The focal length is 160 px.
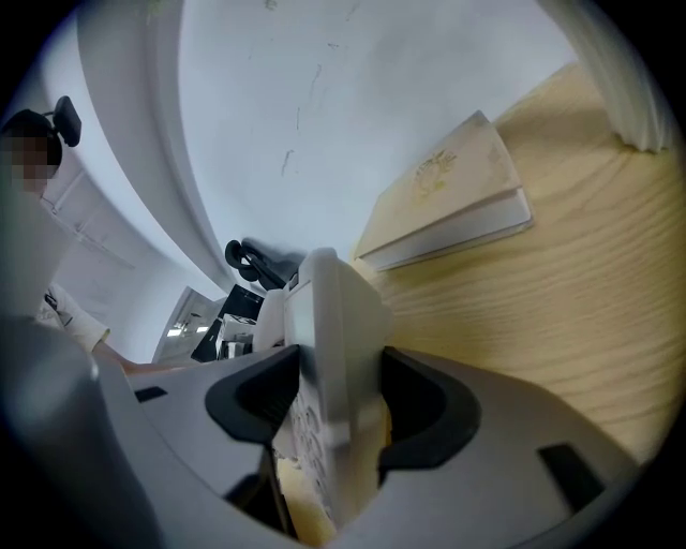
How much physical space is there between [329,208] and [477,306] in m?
0.363

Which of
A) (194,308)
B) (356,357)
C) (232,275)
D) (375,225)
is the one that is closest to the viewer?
(356,357)

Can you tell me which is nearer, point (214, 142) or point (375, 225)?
point (375, 225)

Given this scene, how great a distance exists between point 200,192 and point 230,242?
24.8 centimetres

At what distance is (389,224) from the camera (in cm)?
19.0

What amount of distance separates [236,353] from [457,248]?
320 mm

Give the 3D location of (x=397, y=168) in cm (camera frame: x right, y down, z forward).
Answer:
(9.6, -18.0, 24.8)

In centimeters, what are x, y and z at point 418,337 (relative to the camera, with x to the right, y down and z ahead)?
(7.5, 6.5, 14.4)

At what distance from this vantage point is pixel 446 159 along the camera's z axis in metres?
0.133

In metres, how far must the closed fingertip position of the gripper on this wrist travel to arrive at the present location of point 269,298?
0.124

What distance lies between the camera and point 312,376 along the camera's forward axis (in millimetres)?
75

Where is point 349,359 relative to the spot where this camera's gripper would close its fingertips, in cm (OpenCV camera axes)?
(1.1, -0.8, -3.0)

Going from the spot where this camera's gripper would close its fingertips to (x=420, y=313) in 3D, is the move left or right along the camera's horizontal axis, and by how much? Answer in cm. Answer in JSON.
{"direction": "right", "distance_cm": 8.8}

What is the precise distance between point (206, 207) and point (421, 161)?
2.647ft

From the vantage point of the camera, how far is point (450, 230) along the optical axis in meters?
0.124

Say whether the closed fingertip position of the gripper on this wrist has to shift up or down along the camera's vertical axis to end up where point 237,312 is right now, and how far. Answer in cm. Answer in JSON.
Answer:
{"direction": "down", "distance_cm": 33.9}

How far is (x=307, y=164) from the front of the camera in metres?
0.297

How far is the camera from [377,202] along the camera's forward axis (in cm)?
28.7

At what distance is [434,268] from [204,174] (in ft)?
2.207

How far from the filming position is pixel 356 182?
11.86 inches

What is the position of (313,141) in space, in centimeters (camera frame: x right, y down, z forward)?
(-5.2, -24.0, 24.8)

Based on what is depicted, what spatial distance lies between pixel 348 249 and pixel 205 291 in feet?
9.047

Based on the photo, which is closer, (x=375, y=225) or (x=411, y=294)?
(x=411, y=294)

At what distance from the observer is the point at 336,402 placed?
0.218ft

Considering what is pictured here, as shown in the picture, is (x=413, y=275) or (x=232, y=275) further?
(x=232, y=275)

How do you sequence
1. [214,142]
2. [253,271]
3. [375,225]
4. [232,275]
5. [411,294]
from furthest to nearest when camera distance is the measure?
1. [232,275]
2. [253,271]
3. [214,142]
4. [375,225]
5. [411,294]

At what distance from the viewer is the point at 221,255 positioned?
1.107m
